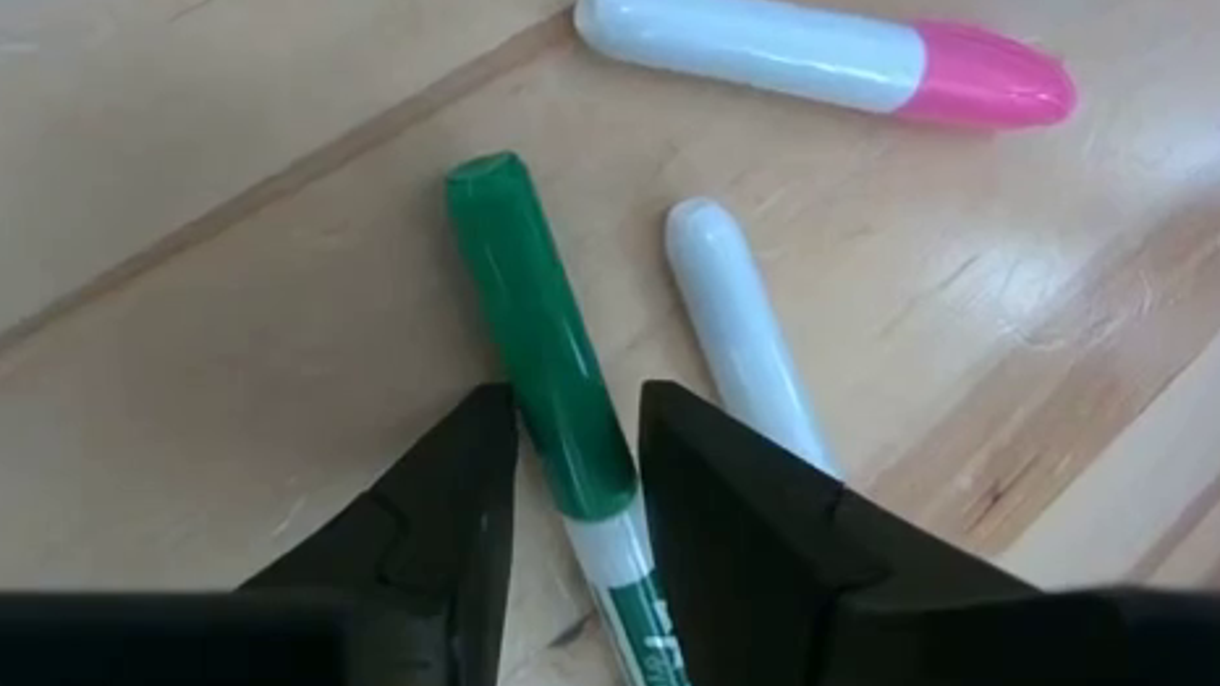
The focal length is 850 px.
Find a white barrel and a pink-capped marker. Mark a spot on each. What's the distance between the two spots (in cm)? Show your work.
White barrel: at (736, 333), depth ~ 11.2 cm
Pink-capped marker: at (831, 53), depth ~ 11.2 cm
Gap across the image ~ 3.9 cm
Depth gap = 11.2 - 11.2 = 0.0 cm
Distance = sqrt(gap across the image**2 + depth gap**2) = sqrt(3.9**2 + 0.0**2) = 3.9 cm
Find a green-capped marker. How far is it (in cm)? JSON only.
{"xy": [540, 323], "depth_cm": 9.9}
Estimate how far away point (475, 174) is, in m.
0.096
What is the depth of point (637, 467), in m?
0.108
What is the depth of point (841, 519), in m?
0.069
